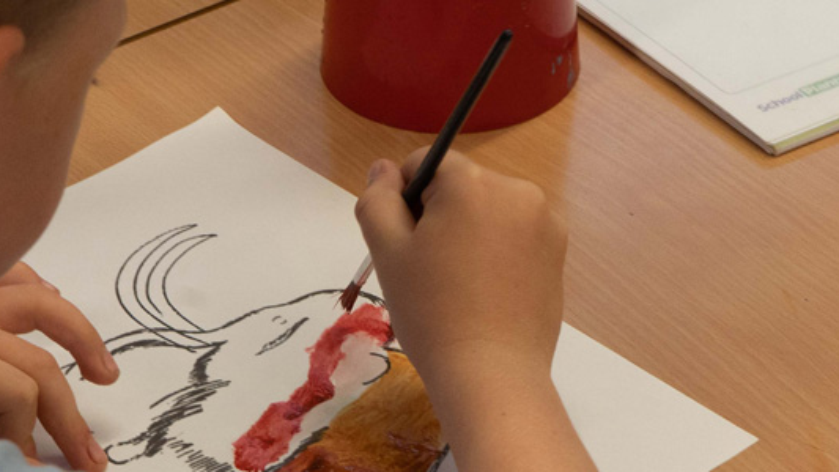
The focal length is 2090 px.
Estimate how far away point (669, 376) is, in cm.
94.9
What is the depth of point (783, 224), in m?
1.04
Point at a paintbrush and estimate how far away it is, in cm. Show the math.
Position in the image: (435, 154)
Edges: (345, 306), (509, 30)
Apparent size = √((509 - 345)² + (306 - 30)²) = 321 px
True size ≈ 14.4 cm
Distance from the camera = focal length × true size / apparent size = 2090 × 14.4 / 321 = 93.8 cm
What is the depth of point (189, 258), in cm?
102.8
